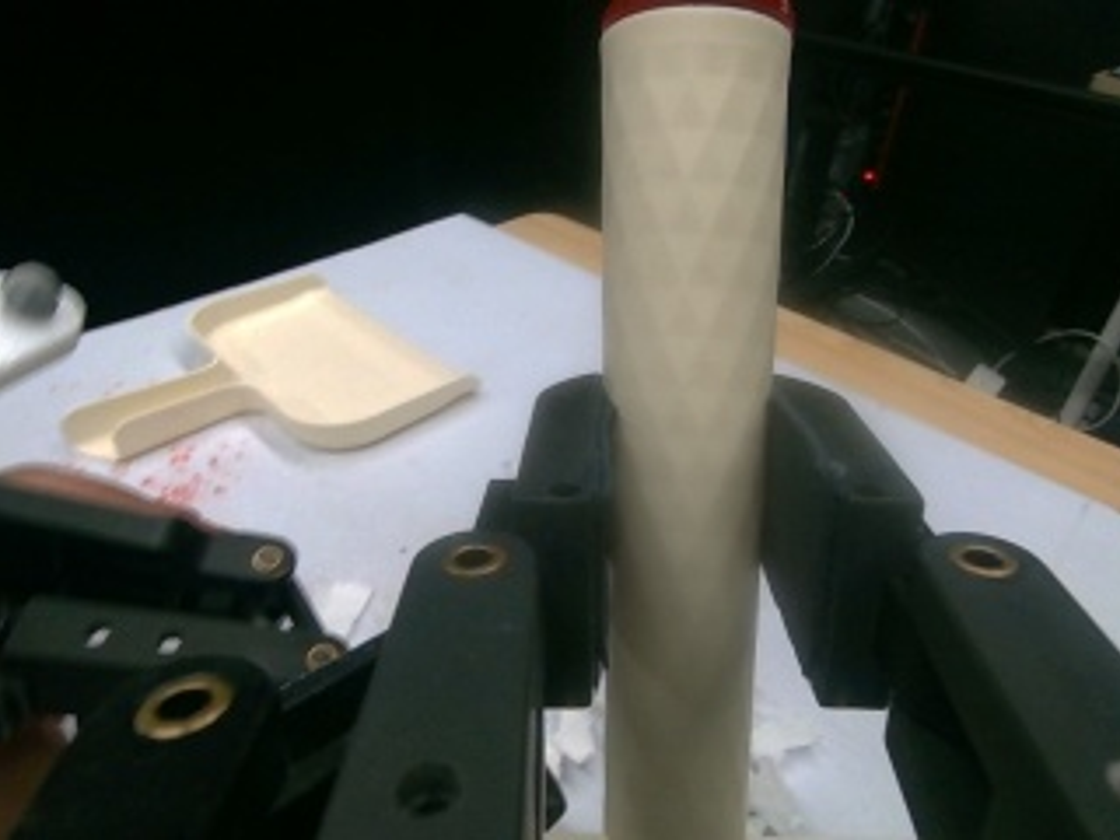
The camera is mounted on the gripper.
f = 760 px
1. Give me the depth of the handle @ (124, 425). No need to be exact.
37 centimetres.
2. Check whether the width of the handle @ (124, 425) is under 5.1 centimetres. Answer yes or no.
Yes.
